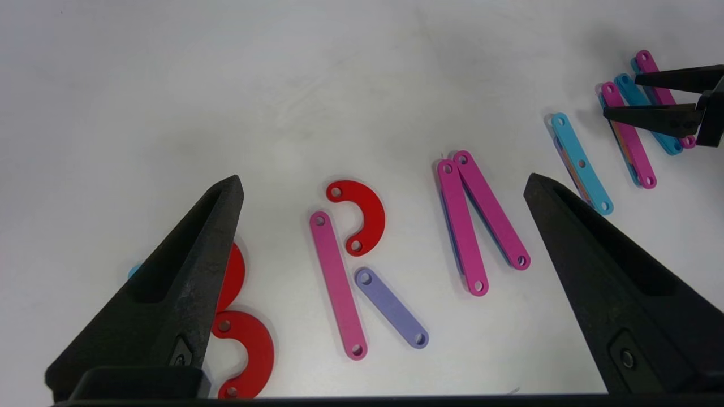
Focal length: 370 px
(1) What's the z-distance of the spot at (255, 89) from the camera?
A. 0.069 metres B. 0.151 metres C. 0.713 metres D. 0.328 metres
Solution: D. 0.328 metres
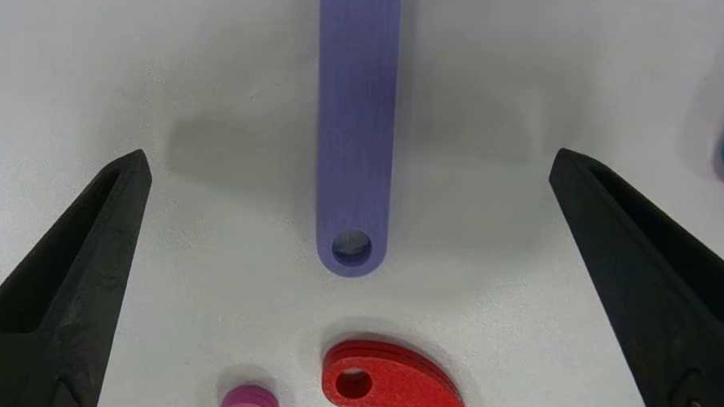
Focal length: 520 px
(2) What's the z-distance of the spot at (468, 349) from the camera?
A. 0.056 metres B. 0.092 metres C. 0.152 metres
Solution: C. 0.152 metres
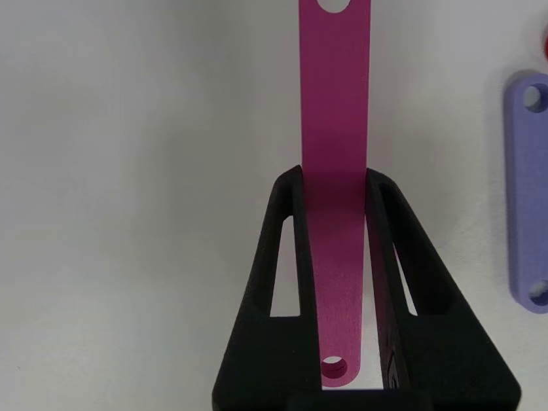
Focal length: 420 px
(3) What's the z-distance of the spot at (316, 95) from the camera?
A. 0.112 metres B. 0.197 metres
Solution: A. 0.112 metres
